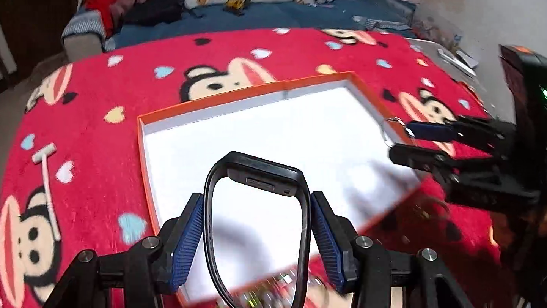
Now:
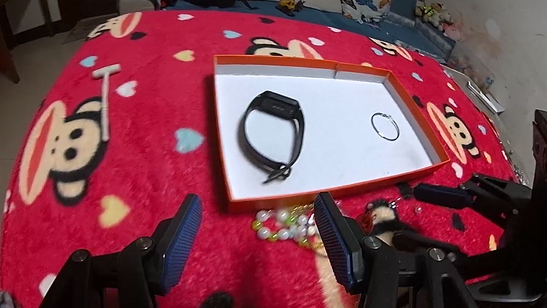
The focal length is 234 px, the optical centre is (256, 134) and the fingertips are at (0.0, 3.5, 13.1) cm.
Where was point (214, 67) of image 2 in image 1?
[142, 129]
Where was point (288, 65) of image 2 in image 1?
[227, 102]
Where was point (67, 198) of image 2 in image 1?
[45, 302]
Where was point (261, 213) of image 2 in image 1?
[221, 300]
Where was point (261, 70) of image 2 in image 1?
[197, 116]
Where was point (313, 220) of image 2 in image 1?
[279, 293]
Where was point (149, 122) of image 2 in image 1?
[92, 211]
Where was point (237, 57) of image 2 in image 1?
[164, 110]
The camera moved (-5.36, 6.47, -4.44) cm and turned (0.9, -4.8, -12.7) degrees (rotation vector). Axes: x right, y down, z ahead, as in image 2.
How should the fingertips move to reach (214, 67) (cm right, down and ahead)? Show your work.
Same point in image 1: (142, 129)
Lens distortion: too large to triangulate
Depth ~ 31.5 cm
Right of the camera ~ -5.9 cm
Down from the camera ~ -9.5 cm
Offset = (right, down, depth) - fingertips = (-5.9, -9.5, 31.5) - (0.0, 3.5, 13.1) = (-5.9, -13.0, 18.4) cm
Would the fingertips close on that exact spot? no
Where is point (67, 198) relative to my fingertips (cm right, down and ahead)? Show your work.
Same point in image 1: (45, 302)
Lens distortion: too large to triangulate
Depth ~ 18.4 cm
Right of the camera ~ -20.5 cm
Down from the camera ~ 6.8 cm
Offset = (right, down, depth) - fingertips = (-20.5, 6.8, 18.4) - (0.0, 3.5, 13.1) = (-20.5, 3.3, 5.3) cm
Would the fingertips close on that exact spot? no
